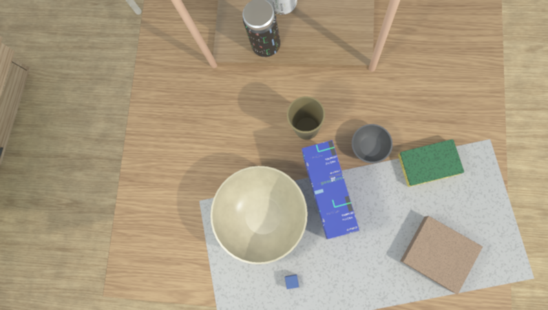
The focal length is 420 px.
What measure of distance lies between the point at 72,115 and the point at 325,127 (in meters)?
1.402

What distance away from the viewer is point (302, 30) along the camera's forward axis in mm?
940

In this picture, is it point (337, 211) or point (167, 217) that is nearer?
point (337, 211)

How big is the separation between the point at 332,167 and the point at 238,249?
0.248 metres

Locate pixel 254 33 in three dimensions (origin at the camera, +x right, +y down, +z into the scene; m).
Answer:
(-0.037, -0.237, 0.826)

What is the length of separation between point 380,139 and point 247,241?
349 mm

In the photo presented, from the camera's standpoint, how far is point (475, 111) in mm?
886

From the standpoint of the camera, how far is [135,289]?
883mm

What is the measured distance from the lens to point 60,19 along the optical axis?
197.6 cm

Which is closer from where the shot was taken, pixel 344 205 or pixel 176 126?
pixel 344 205

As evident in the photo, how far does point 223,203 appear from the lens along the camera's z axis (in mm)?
858

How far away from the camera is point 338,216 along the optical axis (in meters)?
0.771

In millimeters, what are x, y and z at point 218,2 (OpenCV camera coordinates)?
(-127, -351, 973)

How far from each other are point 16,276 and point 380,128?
1668 mm

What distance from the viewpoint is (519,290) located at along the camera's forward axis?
156.9 cm

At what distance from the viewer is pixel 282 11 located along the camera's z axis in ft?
3.070

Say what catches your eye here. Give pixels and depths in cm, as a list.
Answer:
- cup [305,117]: 91.2 cm
- bowl [371,143]: 88.9 cm
- box [329,190]: 78.2 cm

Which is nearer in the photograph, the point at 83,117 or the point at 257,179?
the point at 257,179
